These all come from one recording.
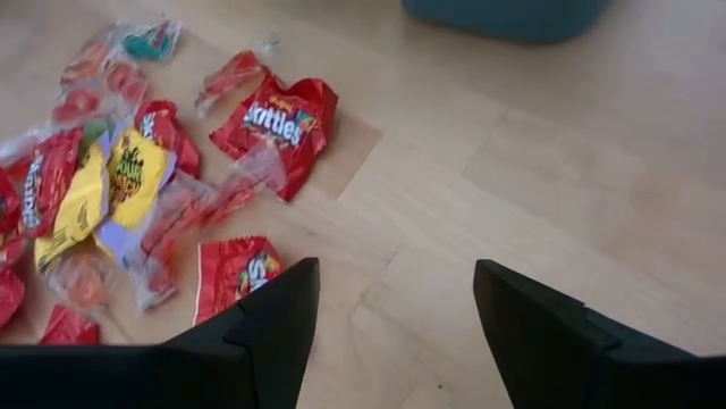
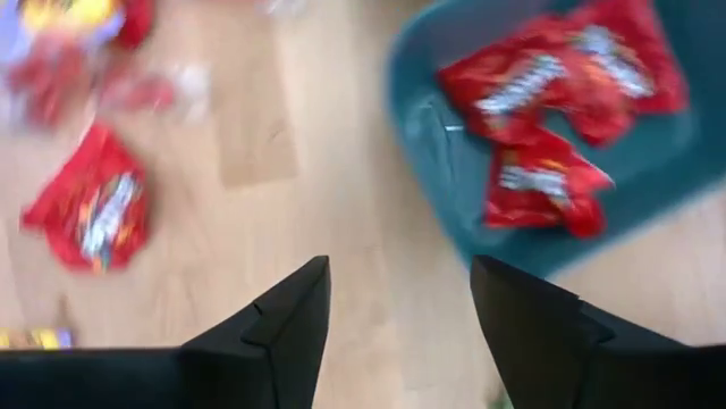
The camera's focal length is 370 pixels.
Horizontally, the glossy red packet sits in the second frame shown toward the right.
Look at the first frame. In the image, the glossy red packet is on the left.
